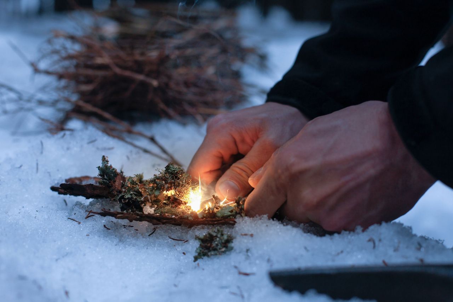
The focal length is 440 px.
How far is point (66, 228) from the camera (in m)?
0.329
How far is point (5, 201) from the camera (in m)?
0.354
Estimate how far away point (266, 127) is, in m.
0.404
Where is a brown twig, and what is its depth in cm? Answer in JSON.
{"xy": [166, 219], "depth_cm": 32.0}
